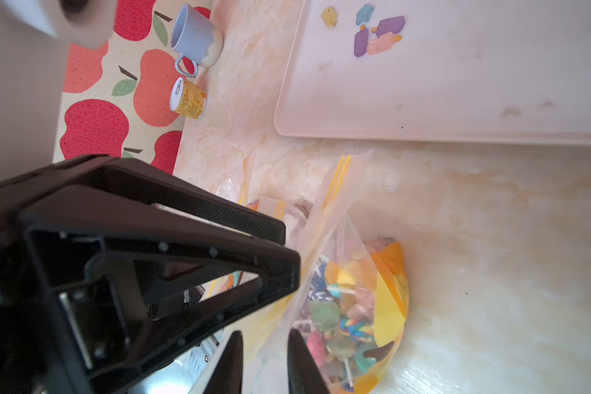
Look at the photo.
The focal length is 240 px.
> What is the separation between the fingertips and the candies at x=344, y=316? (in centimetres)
10.8 cm
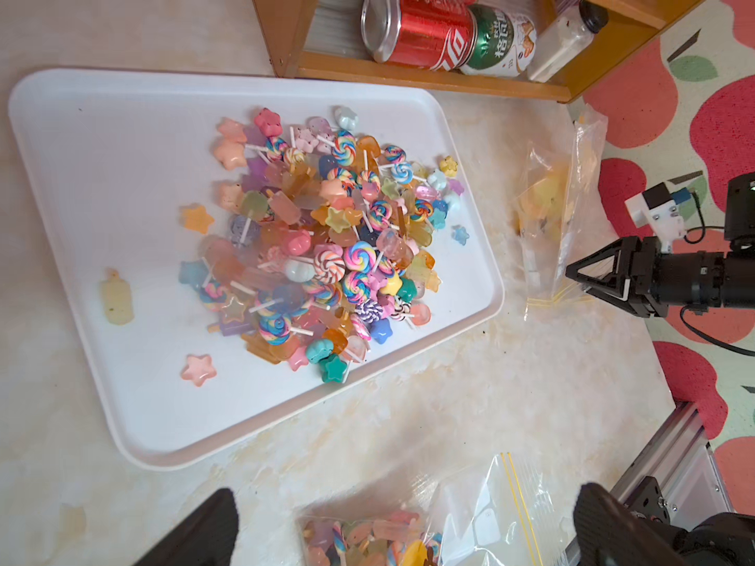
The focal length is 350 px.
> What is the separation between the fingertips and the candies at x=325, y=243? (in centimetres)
23.1 cm
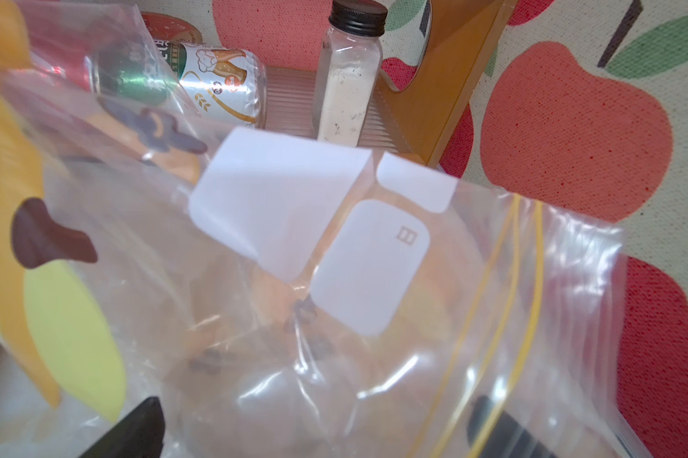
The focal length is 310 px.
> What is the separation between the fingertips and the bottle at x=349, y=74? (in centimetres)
23.2 cm
